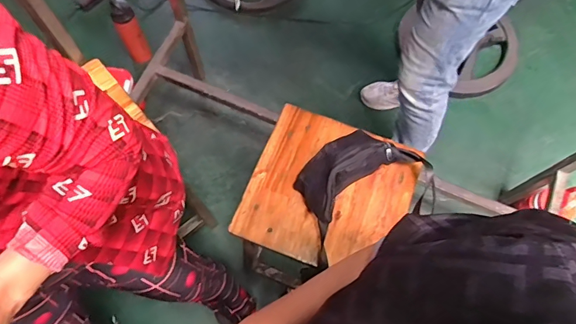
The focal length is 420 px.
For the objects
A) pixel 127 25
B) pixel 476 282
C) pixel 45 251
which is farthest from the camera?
pixel 127 25

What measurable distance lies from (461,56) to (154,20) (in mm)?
1277

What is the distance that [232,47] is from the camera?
175.1 cm

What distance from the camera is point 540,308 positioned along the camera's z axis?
0.193 m

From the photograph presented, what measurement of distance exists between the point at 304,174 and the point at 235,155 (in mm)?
824

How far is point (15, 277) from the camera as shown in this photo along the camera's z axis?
0.415m

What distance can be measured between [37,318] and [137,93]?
2.330ft

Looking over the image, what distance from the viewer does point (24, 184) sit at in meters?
0.492

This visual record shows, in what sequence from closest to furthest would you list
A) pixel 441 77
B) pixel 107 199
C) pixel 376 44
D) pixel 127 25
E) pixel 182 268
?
pixel 107 199
pixel 182 268
pixel 441 77
pixel 127 25
pixel 376 44

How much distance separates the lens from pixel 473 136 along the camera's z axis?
5.374 feet

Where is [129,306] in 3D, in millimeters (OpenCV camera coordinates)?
(-487, 446, 1275)

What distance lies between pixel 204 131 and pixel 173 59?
1.138ft

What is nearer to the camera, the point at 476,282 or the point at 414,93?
the point at 476,282

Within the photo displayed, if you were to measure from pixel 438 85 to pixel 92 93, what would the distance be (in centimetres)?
82.7

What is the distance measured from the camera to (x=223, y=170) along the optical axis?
151.2cm

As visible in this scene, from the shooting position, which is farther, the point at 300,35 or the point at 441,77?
the point at 300,35

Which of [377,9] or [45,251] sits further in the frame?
[377,9]

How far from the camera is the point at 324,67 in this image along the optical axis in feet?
5.658

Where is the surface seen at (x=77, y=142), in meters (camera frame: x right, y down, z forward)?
(-0.214, -0.020, 0.428)

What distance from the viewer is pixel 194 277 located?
35.38 inches

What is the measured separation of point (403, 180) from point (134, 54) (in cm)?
119.7

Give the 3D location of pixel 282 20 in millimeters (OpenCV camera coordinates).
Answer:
(-22, -588, 1765)

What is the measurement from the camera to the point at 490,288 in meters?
0.211
